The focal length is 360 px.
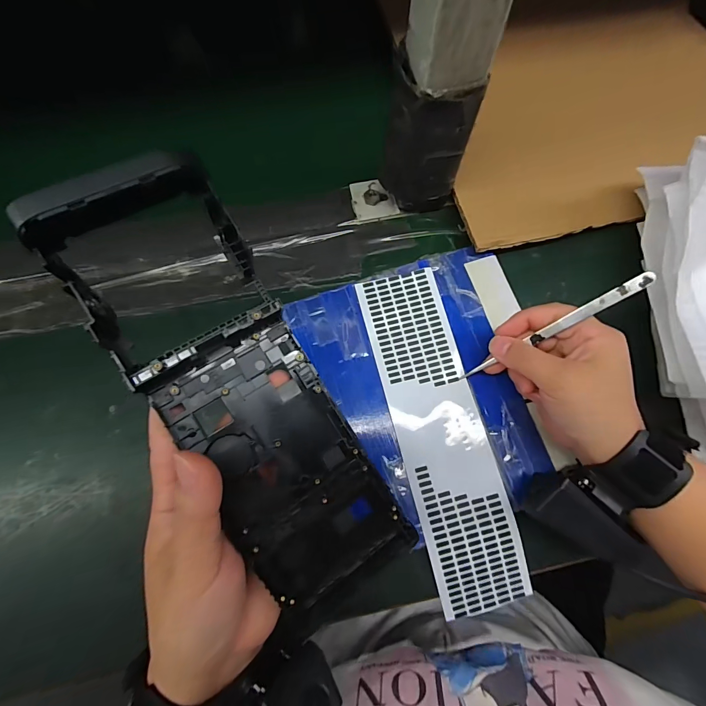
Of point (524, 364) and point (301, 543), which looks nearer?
point (301, 543)

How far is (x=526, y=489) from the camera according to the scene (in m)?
0.262

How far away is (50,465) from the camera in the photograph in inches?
11.20

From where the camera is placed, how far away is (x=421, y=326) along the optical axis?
0.292m

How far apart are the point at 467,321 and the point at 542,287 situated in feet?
0.263

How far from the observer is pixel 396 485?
26.4 centimetres

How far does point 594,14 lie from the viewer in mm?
433

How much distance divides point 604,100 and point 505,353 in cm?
39.4

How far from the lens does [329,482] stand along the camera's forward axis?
19.0 centimetres

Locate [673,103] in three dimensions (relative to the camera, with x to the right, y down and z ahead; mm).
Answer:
(347, -270, 382)

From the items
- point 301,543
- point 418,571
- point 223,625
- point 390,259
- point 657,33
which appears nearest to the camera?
point 223,625

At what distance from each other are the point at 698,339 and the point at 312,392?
24.9 cm

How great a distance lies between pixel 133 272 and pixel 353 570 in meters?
0.296

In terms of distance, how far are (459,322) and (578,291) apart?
11.0cm

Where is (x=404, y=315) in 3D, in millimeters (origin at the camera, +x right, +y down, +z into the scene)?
(42, -31, 294)

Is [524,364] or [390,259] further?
[390,259]

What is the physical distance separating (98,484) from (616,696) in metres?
0.349

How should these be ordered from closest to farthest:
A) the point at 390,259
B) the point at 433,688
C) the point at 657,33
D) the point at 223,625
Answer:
the point at 223,625 → the point at 433,688 → the point at 390,259 → the point at 657,33

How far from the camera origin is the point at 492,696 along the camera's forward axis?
19.9cm

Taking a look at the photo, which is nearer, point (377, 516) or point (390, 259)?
point (377, 516)

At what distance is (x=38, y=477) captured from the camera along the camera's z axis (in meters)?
0.282

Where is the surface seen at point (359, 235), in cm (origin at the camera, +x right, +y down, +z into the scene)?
(0.7, -10.5, 32.5)

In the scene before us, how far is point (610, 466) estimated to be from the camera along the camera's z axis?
22.0cm
